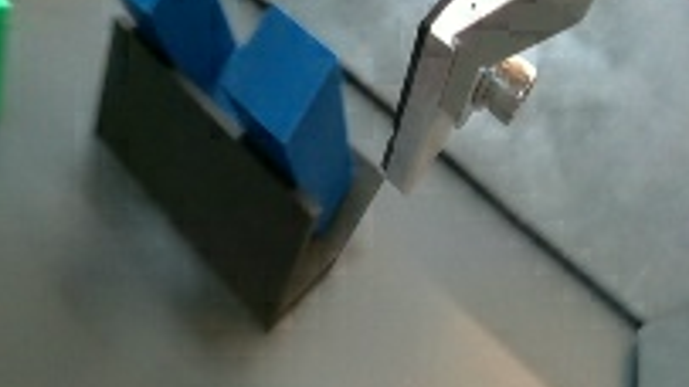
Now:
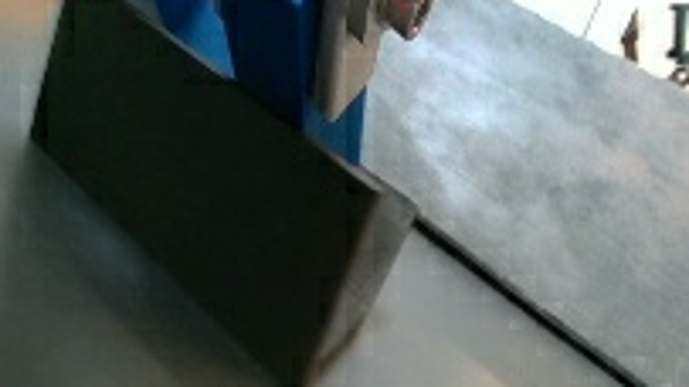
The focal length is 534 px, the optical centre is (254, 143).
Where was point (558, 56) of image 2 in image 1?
out of view
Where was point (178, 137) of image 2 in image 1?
[191, 154]
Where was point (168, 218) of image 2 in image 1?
[187, 206]
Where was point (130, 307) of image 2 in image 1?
[161, 275]
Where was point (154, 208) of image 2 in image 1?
[178, 198]
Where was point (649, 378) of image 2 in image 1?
[611, 283]
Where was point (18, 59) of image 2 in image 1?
[84, 44]
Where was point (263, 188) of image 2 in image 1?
[245, 199]
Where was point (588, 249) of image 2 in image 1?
[577, 168]
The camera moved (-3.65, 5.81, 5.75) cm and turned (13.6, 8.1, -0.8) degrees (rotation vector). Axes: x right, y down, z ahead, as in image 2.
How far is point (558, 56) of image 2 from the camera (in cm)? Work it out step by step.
Same point in image 1: out of view, so can't triangulate
Depth ≈ 41.6 cm
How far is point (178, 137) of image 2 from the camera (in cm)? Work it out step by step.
Same point in image 1: (191, 154)
Lens distortion: small
Without the rotation = (191, 154) rotated by (-13.6, -8.1, 0.8) degrees = (108, 285)
Shift in y = 285 − 137 = 148 px
Pixels from centre = 285 − 143 = 142 px
Depth = (focal length × move down − pixels from centre × move ahead) ÷ shift = (534 × 5.81 − 142 × 5.75) ÷ 148 = (3102.54 − 816.5) ÷ 148 = 2286.04 ÷ 148 = 15.4 cm
